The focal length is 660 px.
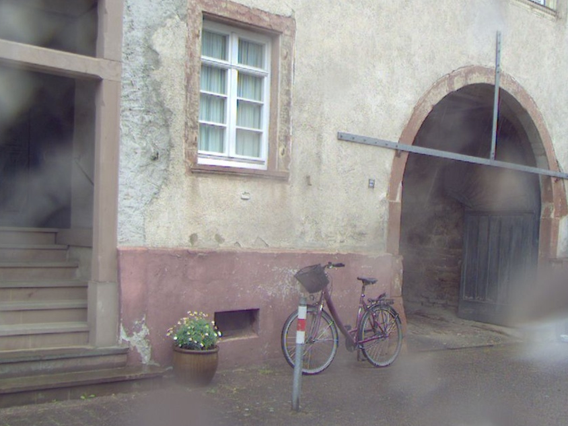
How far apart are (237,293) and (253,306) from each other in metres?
0.28

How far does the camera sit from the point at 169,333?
622 cm

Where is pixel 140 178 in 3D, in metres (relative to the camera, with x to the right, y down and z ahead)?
(-1.37, -0.32, 6.32)

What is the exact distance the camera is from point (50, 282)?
6.54m

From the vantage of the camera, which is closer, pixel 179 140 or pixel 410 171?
pixel 179 140

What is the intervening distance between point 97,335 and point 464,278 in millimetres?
7799

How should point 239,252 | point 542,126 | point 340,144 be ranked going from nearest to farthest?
point 239,252 < point 340,144 < point 542,126

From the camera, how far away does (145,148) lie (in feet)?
20.9

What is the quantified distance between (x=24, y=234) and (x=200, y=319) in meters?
2.38

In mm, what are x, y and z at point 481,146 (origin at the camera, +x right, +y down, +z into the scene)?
(3496, -1128, 11986)

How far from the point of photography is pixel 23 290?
6.37 meters

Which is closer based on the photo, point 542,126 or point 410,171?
point 542,126

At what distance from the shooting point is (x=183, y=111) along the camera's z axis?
21.9 ft

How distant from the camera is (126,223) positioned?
6.28 metres

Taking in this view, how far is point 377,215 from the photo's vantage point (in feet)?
27.8

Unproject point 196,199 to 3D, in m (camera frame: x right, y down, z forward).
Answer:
(-0.89, -0.13, 6.72)

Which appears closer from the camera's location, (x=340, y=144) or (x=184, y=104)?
(x=184, y=104)

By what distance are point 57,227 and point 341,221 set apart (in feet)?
10.8

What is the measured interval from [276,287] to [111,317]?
1.95 m

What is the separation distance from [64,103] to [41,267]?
1.98 metres

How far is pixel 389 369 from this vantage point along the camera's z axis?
740 centimetres

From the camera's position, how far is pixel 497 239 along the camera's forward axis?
1162 cm

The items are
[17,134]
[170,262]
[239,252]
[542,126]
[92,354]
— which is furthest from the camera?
[542,126]
